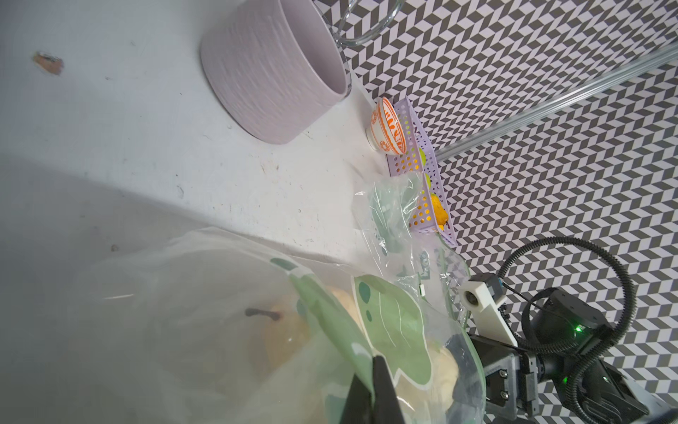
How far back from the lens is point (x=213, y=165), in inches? 7.2 inches
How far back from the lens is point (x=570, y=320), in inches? 11.4 inches
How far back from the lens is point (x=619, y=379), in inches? 11.1 inches
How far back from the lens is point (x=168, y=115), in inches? 6.4 inches
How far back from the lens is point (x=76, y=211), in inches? 4.5 inches
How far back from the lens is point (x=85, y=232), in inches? 4.6 inches
